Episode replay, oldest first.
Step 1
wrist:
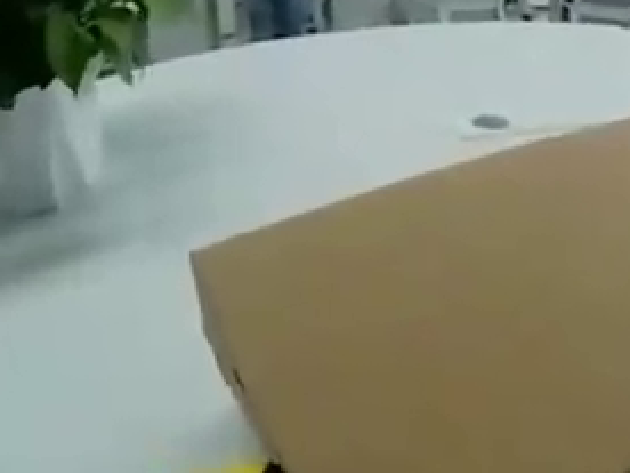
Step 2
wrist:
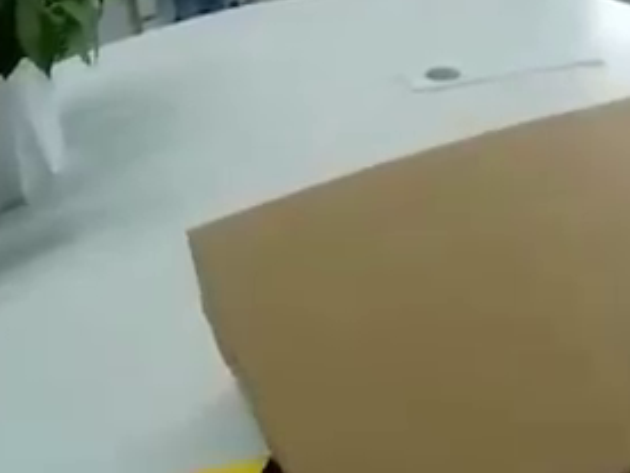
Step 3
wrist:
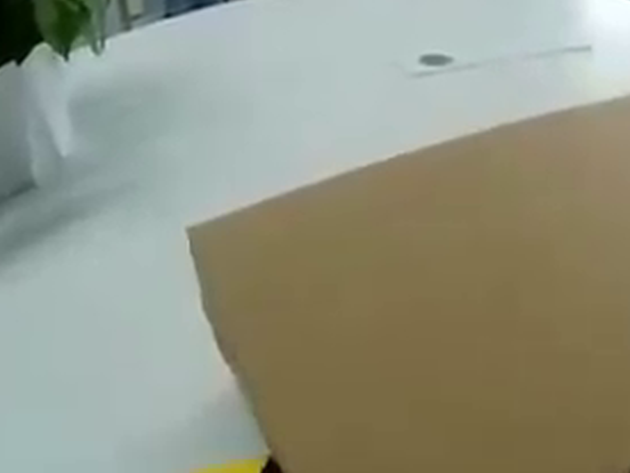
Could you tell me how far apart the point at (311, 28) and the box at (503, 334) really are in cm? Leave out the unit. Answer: 66.5
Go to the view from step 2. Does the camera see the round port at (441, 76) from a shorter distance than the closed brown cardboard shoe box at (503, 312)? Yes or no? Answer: No.
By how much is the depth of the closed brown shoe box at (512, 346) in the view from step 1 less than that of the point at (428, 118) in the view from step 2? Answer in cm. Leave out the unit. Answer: 30.6
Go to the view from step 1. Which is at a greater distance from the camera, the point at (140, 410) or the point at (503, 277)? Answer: point at (140, 410)
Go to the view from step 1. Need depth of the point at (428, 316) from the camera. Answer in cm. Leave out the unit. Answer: 14.1
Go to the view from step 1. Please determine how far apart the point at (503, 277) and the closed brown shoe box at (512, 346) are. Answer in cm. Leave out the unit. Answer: 3.0
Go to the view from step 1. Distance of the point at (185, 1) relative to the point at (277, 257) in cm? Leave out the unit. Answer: 42.6
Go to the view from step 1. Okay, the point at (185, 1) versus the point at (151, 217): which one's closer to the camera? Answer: point at (151, 217)
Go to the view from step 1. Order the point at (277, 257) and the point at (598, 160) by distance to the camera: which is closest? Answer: point at (277, 257)
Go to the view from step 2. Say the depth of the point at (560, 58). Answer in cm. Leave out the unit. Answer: 54.6
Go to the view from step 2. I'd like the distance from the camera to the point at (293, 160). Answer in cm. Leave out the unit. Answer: 39.6
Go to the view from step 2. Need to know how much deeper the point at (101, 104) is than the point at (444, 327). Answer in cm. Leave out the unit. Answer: 46.0
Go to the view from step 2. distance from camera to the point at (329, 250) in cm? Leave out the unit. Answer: 16.5
